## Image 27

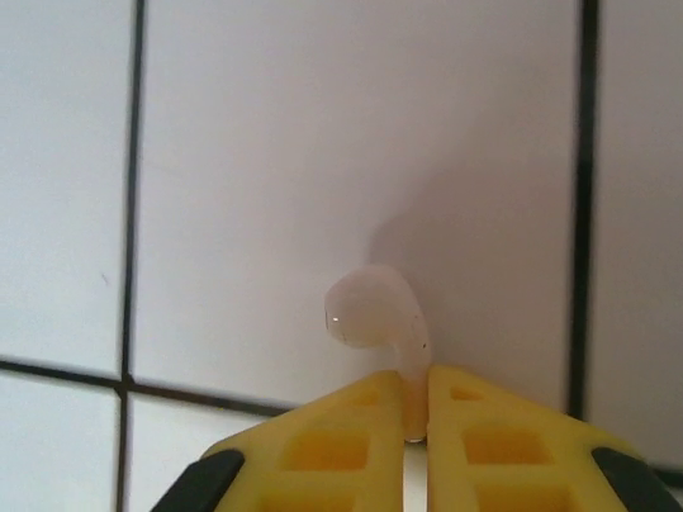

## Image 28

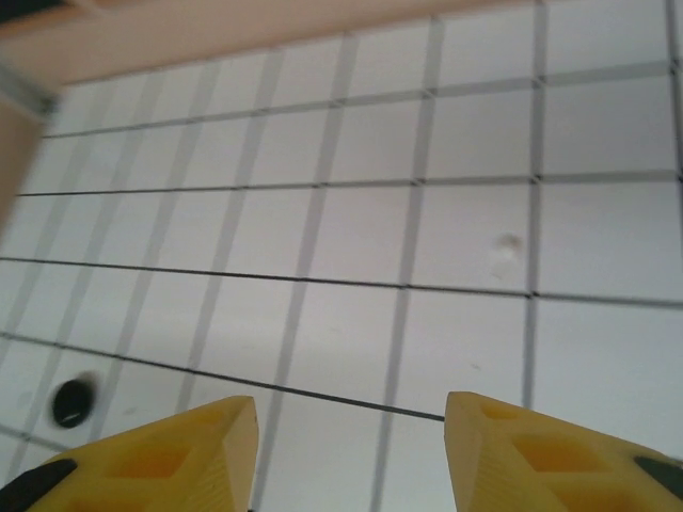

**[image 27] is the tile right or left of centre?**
left

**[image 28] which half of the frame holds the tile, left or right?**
right

